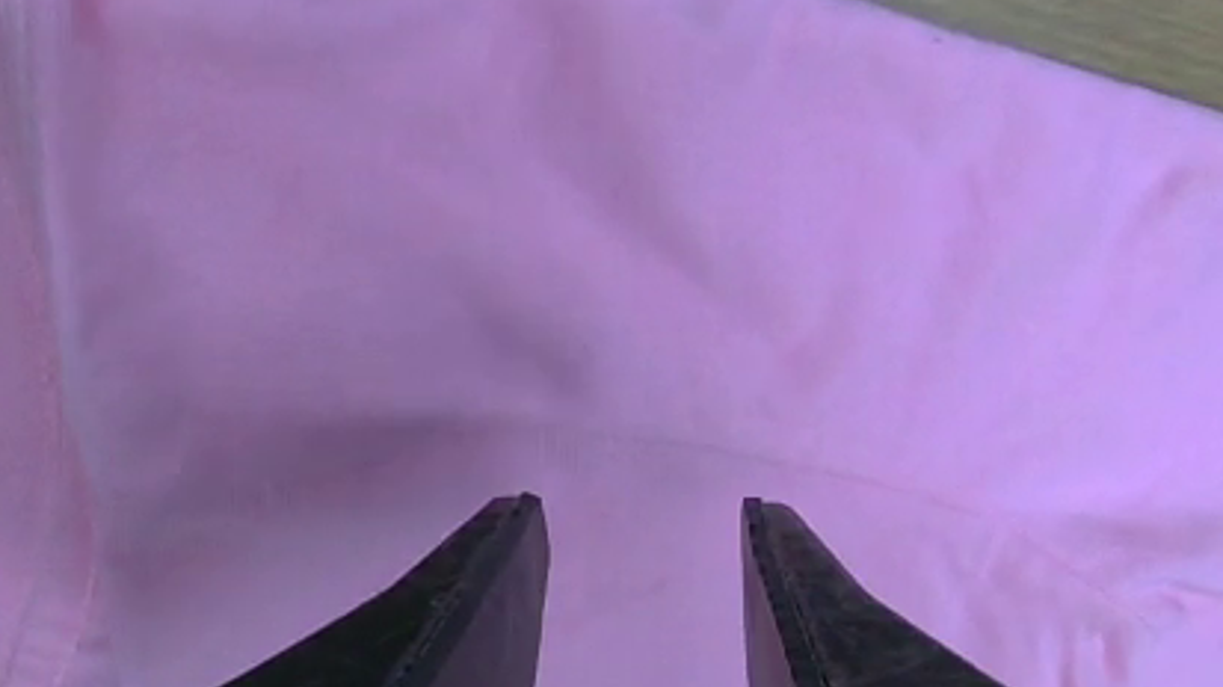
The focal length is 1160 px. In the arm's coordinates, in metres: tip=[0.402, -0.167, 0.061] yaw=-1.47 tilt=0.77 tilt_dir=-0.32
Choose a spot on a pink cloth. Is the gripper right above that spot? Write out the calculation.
Pink cloth: pixel (353, 202)
Where the gripper would land: (551, 447)
Offset right in the image ~ -0.029 m
Offset up in the image ~ 0.040 m
Image right, in the arm's axes = (cos(yaw), sin(yaw)) = (cos(-1.47), sin(-1.47)) = (0.101, -0.995)
Image up, in the arm's axes = (-sin(yaw), cos(yaw)) = (0.995, 0.101)
Move = offset right * image right + offset up * image up = -0.029 * (0.101, -0.995) + 0.040 * (0.995, 0.101) = (0.037, 0.033) m
Goal = tip + move = (0.402, -0.167) + (0.037, 0.033) = (0.439, -0.134) m
Length of the move = sqrt(0.037**2 + 0.033**2) = 0.050 m
Lined up (within 0.02 m)? 0.050 >= 0.02, so no
